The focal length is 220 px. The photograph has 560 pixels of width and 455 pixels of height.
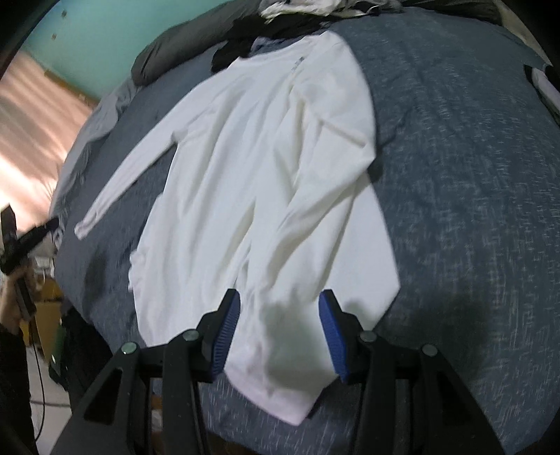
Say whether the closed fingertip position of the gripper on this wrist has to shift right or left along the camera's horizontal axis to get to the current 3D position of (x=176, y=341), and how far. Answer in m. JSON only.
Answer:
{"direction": "left", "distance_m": 0.043}

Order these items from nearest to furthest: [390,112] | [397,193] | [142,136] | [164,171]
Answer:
[397,193] → [390,112] → [164,171] → [142,136]

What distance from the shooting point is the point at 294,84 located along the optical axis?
257mm

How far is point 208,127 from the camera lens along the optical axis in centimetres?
31.1

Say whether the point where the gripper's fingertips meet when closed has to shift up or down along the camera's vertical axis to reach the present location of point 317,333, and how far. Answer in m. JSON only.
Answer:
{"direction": "down", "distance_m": 0.035}

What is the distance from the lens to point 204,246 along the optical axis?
23.5 centimetres

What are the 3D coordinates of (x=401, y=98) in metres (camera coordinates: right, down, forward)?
(0.162, -0.188, 0.205)

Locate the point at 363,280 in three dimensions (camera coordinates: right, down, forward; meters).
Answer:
(0.066, 0.031, 0.158)

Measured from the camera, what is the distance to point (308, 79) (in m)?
0.24

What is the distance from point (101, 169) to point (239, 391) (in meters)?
0.90

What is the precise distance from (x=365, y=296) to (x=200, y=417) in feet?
0.46

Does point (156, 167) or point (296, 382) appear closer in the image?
point (296, 382)

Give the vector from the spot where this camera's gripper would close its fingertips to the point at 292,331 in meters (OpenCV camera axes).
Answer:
(0.009, 0.035, 0.029)

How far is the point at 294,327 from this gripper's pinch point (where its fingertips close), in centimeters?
4.5

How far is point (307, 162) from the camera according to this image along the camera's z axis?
0.702 feet

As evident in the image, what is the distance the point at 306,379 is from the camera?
0.461ft

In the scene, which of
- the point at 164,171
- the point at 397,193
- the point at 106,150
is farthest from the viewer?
the point at 106,150

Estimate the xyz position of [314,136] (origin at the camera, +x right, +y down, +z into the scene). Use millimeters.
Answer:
(40, -120, 225)

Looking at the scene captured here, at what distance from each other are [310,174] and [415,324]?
165mm

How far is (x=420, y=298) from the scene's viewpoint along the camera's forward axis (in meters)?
0.14

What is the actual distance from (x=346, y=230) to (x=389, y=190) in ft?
0.19

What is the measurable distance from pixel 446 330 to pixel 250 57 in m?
0.66

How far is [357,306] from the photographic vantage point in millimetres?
153

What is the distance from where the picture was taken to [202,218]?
0.25 meters

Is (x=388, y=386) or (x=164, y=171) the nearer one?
(x=388, y=386)

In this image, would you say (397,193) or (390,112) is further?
(390,112)

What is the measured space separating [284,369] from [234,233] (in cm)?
14.0
